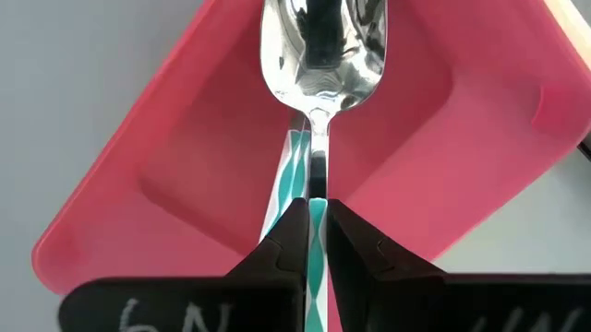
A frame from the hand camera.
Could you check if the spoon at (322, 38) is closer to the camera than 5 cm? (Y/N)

N

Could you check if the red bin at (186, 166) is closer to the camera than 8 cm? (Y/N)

N

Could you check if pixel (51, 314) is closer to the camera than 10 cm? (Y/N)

N

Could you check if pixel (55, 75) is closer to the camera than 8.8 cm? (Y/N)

N

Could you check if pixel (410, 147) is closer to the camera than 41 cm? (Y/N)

Y

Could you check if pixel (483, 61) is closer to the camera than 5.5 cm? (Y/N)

N

